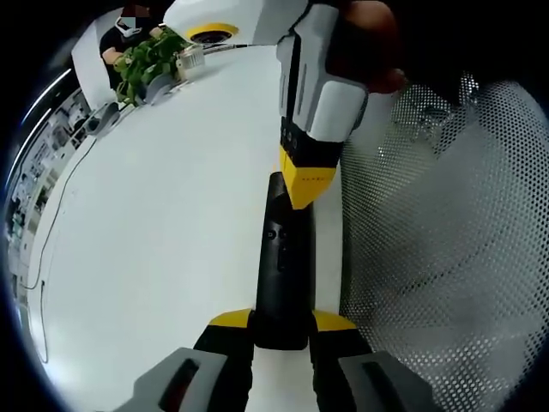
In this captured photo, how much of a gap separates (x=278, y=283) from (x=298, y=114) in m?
0.10

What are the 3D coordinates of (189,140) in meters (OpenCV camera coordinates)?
(-0.139, -0.118, 0.223)

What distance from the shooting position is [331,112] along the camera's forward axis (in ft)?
0.20

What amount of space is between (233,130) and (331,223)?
0.18 metres

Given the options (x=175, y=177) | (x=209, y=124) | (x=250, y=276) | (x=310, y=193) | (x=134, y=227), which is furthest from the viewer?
(x=209, y=124)

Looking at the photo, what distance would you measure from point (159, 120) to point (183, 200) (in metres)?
0.27

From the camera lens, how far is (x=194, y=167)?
19.2 centimetres

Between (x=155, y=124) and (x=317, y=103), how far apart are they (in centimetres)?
38.1

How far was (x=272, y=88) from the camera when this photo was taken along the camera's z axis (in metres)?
0.30

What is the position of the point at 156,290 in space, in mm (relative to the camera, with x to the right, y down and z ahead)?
(-114, 63, 125)

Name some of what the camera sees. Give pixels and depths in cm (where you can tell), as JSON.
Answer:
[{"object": "thin cable", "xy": [51, 232]}, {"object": "white perforated mesh", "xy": [446, 239]}, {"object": "long black remote control", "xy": [278, 257], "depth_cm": 12.8}, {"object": "white table", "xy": [171, 224], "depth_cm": 15.6}, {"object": "green plant", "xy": [150, 59]}]

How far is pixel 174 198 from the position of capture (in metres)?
0.17

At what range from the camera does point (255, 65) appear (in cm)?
43.2

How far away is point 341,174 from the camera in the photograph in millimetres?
190

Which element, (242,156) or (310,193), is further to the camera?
(242,156)

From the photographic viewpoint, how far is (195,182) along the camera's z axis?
18.1 centimetres

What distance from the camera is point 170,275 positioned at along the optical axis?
132 millimetres

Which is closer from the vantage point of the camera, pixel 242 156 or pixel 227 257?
pixel 227 257
